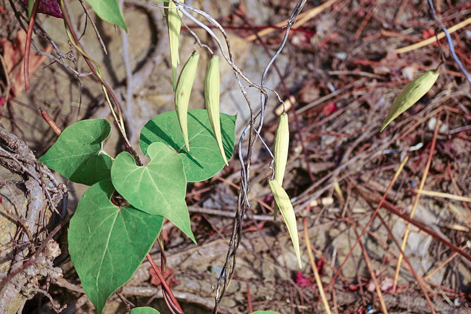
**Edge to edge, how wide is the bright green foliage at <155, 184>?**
4.0 centimetres or so.

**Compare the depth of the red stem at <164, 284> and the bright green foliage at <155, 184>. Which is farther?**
The red stem is more distant.

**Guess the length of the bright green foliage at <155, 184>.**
Around 6.8 centimetres long.

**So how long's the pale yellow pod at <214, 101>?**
5.5 centimetres or so.

